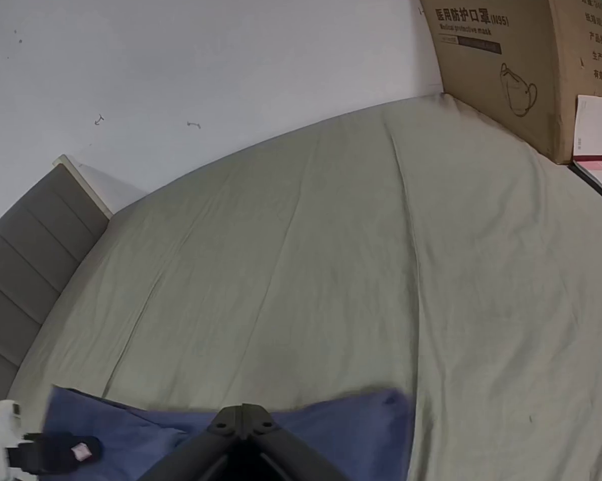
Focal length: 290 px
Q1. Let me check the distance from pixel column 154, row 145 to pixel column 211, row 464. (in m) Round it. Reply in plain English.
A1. About 1.18 m apart.

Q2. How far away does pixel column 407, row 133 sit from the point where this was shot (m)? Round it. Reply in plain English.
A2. Close to 0.71 m.

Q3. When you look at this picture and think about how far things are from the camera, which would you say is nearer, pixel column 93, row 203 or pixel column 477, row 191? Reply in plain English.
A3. The closer one is pixel column 477, row 191.

